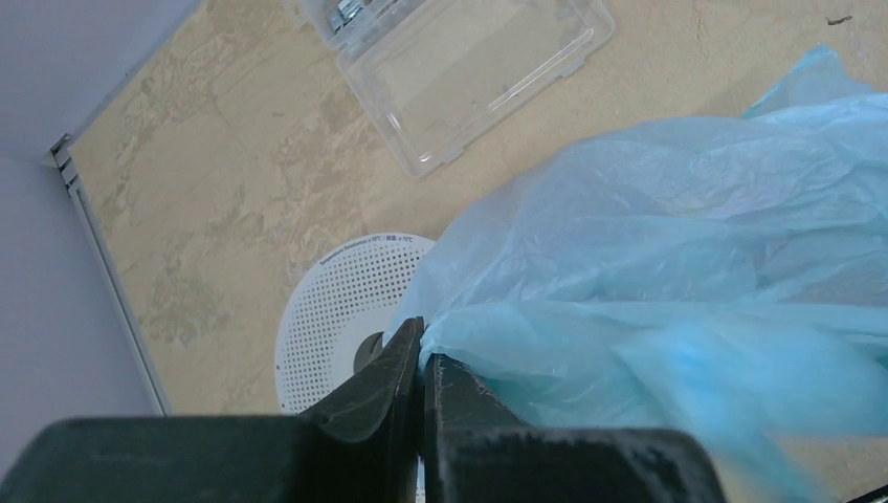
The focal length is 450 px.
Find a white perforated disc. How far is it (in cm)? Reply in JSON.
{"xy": [353, 285], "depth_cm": 33.8}
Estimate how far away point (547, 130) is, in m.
0.36
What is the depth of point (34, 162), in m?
0.60
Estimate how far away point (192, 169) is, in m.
0.50
